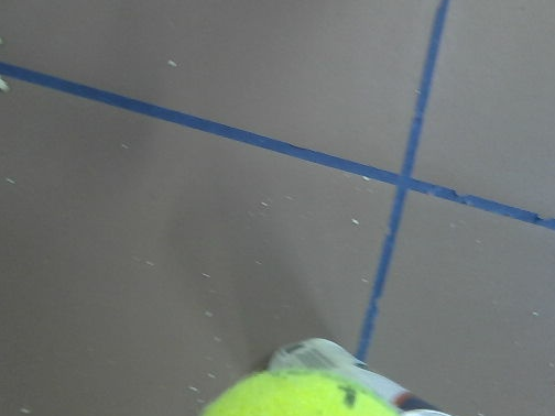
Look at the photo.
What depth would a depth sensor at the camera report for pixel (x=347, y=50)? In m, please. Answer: 0.438 metres
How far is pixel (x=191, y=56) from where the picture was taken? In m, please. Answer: 0.417 metres
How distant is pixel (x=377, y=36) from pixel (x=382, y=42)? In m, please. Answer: 0.007 metres
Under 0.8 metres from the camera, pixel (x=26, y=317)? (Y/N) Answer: Y
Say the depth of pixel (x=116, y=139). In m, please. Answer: 0.402 metres
